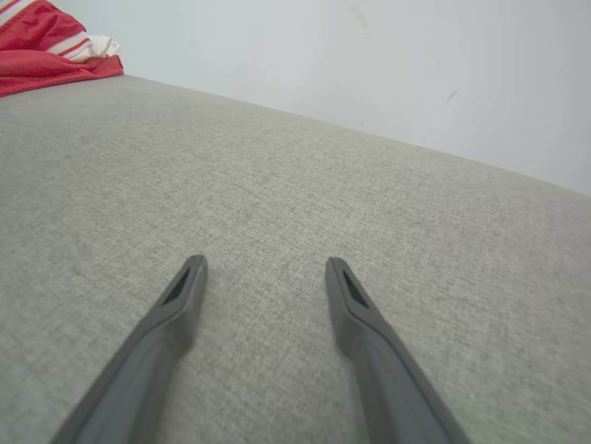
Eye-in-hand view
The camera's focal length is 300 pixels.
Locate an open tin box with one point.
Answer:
There isn't an open tin box in this view.
